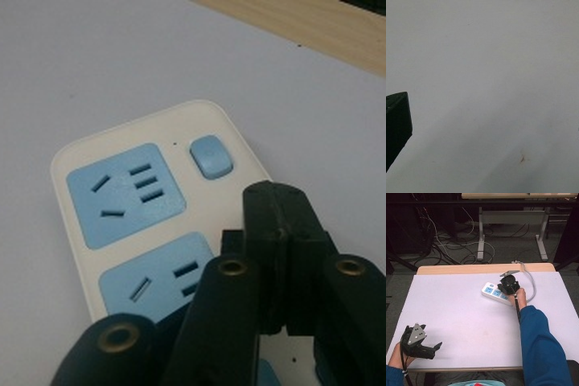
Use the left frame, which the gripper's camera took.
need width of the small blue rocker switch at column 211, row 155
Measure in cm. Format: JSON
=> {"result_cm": 1.2}
